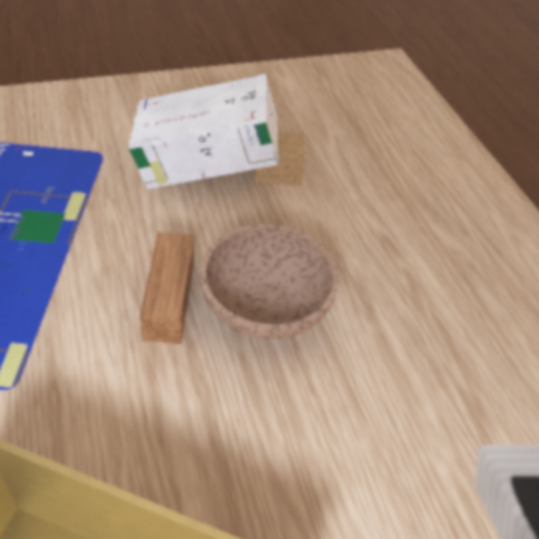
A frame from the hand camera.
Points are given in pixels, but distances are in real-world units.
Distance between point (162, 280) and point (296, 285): 109 mm
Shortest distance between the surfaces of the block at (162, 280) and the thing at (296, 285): 10 mm
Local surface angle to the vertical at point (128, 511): 0 degrees
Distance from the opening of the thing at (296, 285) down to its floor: 37 mm
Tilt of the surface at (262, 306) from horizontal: 0 degrees
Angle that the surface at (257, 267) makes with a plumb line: 51 degrees
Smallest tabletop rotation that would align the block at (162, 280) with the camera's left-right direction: 88 degrees
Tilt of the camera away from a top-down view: 42 degrees
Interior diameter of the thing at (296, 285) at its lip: 96 mm
